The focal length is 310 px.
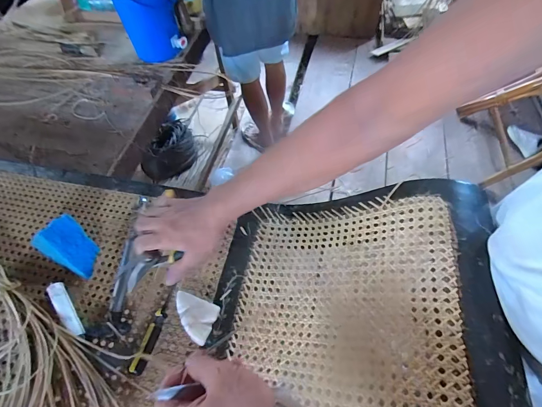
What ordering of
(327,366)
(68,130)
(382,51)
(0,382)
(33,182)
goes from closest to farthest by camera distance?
(327,366) → (0,382) → (33,182) → (68,130) → (382,51)

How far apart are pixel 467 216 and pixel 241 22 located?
1.082 metres

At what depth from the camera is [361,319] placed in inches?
15.49

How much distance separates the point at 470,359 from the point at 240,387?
9.38 inches

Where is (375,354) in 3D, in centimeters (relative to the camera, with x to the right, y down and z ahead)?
(12.2, 17.6, 36.5)

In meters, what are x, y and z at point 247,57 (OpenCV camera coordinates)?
(-0.089, -0.544, 1.169)

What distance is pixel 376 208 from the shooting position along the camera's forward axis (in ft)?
1.579

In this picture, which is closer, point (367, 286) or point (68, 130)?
point (367, 286)

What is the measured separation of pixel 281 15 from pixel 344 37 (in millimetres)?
1056

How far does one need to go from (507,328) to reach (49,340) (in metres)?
0.578

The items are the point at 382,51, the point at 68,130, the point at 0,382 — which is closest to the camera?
the point at 0,382

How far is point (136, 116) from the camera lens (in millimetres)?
873

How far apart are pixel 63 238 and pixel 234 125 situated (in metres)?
1.348

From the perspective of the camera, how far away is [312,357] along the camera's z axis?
397 millimetres

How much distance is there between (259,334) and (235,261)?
5.11 inches

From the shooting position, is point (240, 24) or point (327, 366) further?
point (240, 24)

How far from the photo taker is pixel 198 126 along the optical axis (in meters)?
1.646

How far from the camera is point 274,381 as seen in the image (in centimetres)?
40.1

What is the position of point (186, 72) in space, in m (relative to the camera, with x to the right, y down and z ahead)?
(-0.277, -0.429, 1.027)

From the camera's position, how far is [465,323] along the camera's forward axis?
342mm

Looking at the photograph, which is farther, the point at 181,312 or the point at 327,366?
the point at 181,312

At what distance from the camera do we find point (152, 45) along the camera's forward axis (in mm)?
1000

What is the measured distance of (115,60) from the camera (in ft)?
3.301
